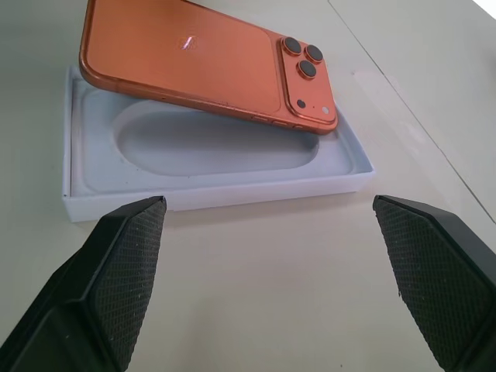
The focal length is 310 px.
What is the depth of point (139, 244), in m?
0.078
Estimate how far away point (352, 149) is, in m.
0.233
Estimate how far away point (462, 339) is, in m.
0.061
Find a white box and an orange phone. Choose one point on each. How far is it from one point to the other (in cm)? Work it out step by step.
White box: at (132, 149), depth ≈ 17.6 cm
Orange phone: at (178, 52), depth ≈ 17.3 cm
Difference in the image plane ≈ 6.1 cm
Depth difference = 17.6 - 17.3 = 0.3 cm
Straight-line distance = sqrt(difference in the image plane^2 + depth difference^2) = sqrt(6.1^2 + 0.3^2) = 6.1 cm
